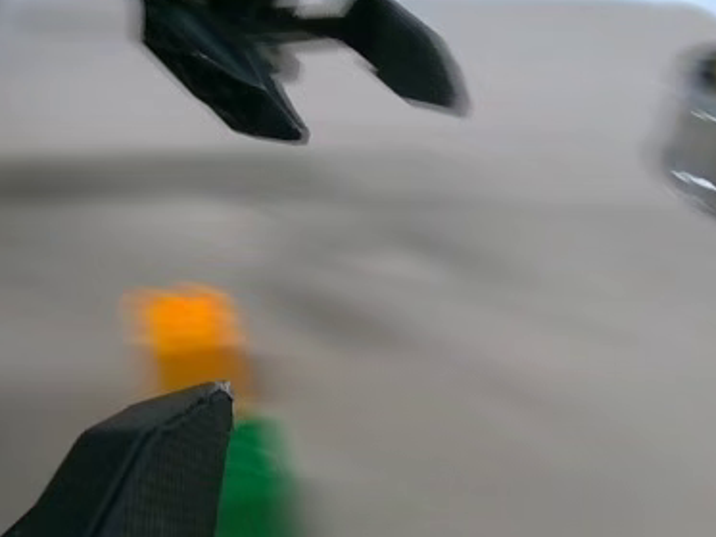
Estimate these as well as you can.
Which one is less deep in the scene, point column 48, row 503 or point column 356, row 248? point column 48, row 503
From the viewpoint of this shot, is point column 194, row 350 under 34 cm away? Reply YES or NO. YES
Between point column 256, row 514 and point column 91, row 432, which is nearer the lens? point column 91, row 432
Point column 91, row 432 and point column 212, row 396: distance? 1.8 cm
Estimate the camera's range to point column 212, row 480. 9.2 cm
Quick one: depth of point column 212, row 396? 9.5 cm
How far is point column 256, row 514 away from point column 194, row 350? 7.0 cm
